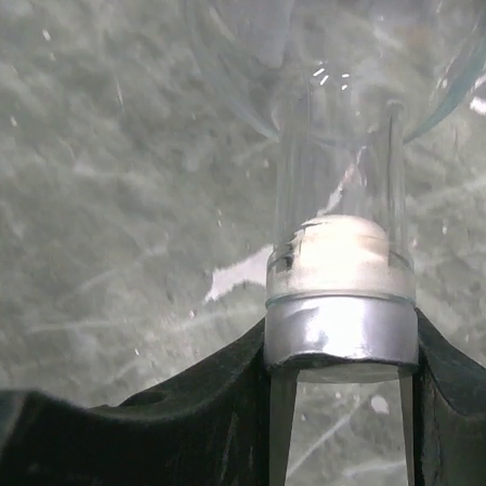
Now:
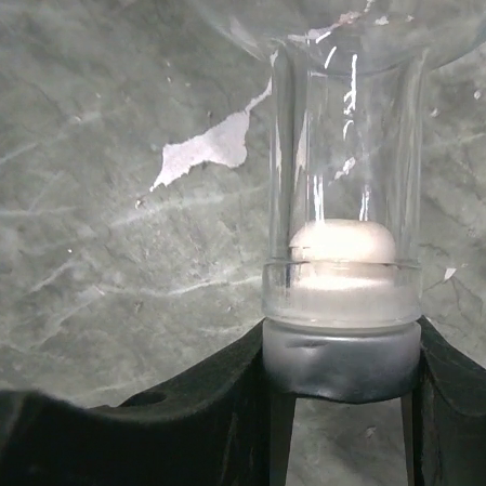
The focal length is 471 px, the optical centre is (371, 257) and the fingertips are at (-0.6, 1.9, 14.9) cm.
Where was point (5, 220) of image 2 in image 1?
[88, 329]
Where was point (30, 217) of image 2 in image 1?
[108, 326]
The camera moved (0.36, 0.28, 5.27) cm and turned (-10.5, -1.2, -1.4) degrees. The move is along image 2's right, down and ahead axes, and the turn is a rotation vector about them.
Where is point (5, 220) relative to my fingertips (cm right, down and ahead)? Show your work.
Same point in image 1: (88, 329)
Lens distortion: small
With the camera's turn undone = (88, 329) rotated by (10.5, 1.2, 1.4) degrees = (103, 235)
Shift in x = 103 − 5 = 98 px
Pixels from centre = 103 − 371 = -268 px
Depth = (focal length × move right − pixels from centre × move ahead) ÷ shift = (471 × 0.36 − (-268) × 5.27) ÷ 98 = (169.56 − (-1412.36)) ÷ 98 = 1581.92 ÷ 98 = 16.1 cm
Right of the camera ≈ -12.7 cm
Down from the camera ≈ -1.3 cm
Offset = (right, down, depth) − fingertips = (-12.7, -1.3, 16.1) − (-0.6, 1.9, 14.9) = (-12.1, -3.2, 1.2) cm
If I closed now, would that point be between the fingertips? no
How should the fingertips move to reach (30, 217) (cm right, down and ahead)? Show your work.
Same point in image 1: (108, 326)
Lens distortion: small
With the camera's turn undone = (108, 326) rotated by (10.5, 1.2, 1.4) degrees = (122, 233)
Shift in x = 122 − 30 = 92 px
Pixels from centre = 122 − 371 = -249 px
Depth = (focal length × move right − pixels from centre × move ahead) ÷ shift = (471 × 0.36 − (-249) × 5.27) ÷ 92 = (169.56 − (-1312.23)) ÷ 92 = 1481.79 ÷ 92 = 16.1 cm
Right of the camera = (x − centre x) × depth ÷ focal length = (30 − 371) × 16.1 ÷ 471 = -11.7 cm
Down from the camera = (y − centre y) × depth ÷ focal length = (217 − 257) × 16.1 ÷ 471 = -1.4 cm
Offset = (right, down, depth) − fingertips = (-11.7, -1.4, 16.1) − (-0.6, 1.9, 14.9) = (-11.1, -3.3, 1.2) cm
If I closed now, would that point be between the fingertips? no
